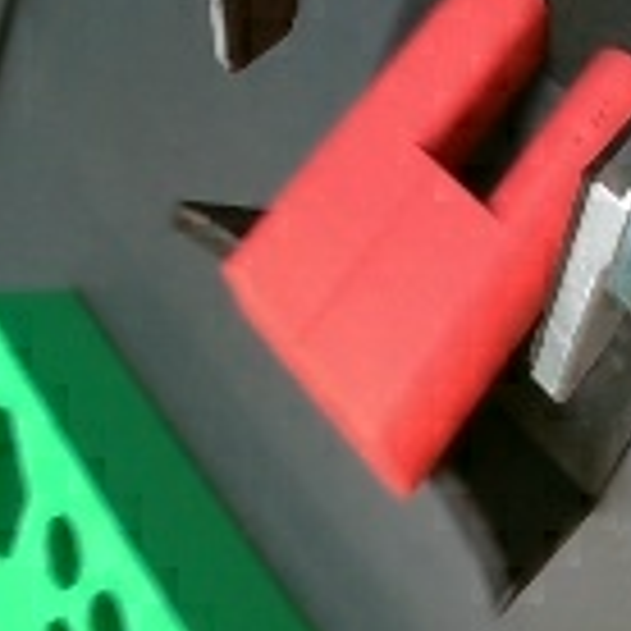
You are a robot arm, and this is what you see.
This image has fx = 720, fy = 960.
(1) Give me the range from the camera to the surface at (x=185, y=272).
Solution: Somewhere near 0.310 metres.
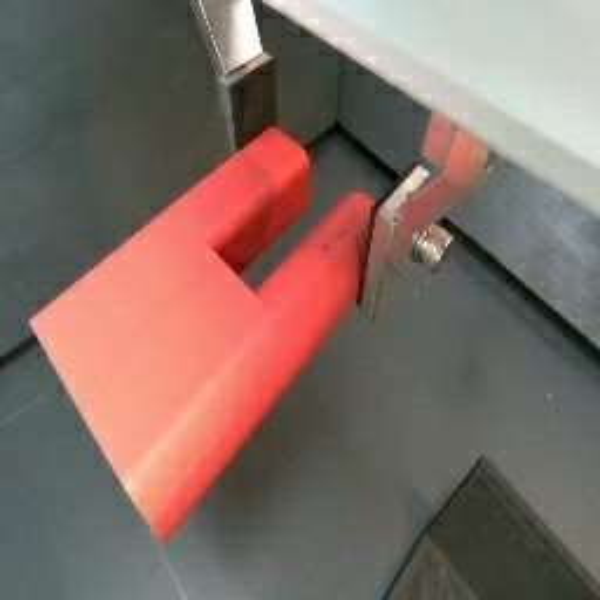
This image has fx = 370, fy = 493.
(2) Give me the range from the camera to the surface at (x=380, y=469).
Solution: Somewhere near 0.200 metres.
